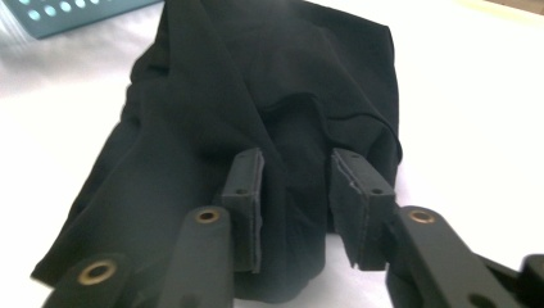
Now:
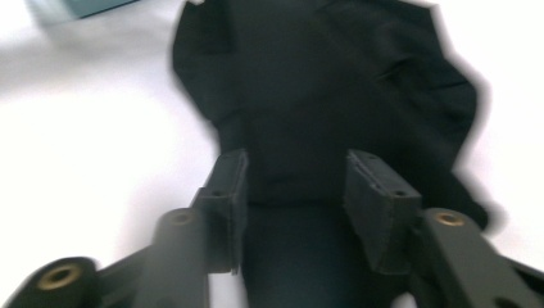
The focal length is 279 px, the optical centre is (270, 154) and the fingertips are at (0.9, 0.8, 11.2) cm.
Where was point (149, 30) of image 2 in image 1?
[114, 46]
